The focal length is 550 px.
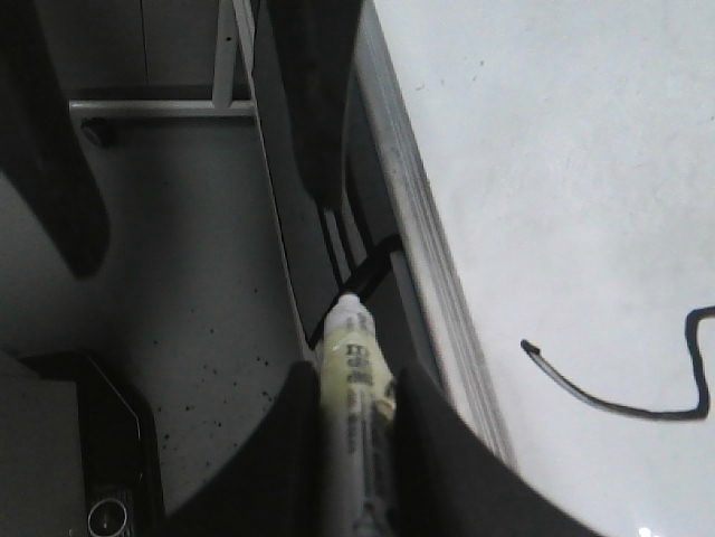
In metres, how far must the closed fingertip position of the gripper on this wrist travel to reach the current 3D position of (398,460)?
0.028

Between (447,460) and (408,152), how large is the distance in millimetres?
216

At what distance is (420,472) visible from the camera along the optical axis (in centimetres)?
7.9

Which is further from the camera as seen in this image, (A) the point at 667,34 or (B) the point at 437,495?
(A) the point at 667,34

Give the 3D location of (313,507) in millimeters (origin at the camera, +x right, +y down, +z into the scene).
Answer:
(-8, 39, 85)

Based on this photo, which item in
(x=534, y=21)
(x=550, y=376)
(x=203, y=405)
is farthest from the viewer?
(x=203, y=405)

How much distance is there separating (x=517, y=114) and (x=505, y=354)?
10.9cm

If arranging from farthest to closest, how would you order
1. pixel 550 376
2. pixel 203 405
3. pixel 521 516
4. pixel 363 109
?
pixel 203 405 > pixel 363 109 > pixel 550 376 > pixel 521 516

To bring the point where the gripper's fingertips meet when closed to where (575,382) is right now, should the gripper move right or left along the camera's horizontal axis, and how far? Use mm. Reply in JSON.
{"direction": "right", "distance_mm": 84}

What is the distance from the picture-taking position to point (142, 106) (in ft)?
3.876

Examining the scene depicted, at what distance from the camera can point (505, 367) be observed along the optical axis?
233 millimetres

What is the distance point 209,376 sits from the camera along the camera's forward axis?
3.635 feet

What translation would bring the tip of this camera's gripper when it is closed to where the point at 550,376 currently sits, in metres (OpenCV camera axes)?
(0.076, 0.017, 0.107)

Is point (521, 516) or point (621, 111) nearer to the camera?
point (521, 516)

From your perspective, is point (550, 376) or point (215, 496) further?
point (550, 376)

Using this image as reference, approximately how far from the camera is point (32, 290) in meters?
1.138

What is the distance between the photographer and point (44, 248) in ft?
3.836

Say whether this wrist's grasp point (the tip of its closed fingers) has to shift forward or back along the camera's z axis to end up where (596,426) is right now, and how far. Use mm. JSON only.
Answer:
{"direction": "forward", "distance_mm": 96}

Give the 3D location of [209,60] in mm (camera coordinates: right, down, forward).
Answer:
(-301, -386, 1088)

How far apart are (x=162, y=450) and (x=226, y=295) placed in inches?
12.56

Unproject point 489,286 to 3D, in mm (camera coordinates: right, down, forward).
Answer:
(57, 14, 244)

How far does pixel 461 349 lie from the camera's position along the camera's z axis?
0.241 metres

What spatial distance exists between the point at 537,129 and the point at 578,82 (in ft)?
0.084

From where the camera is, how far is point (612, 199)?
22.6 centimetres

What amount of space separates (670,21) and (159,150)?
1.208 m

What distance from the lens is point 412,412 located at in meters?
0.091

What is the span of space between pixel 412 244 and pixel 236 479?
195 millimetres
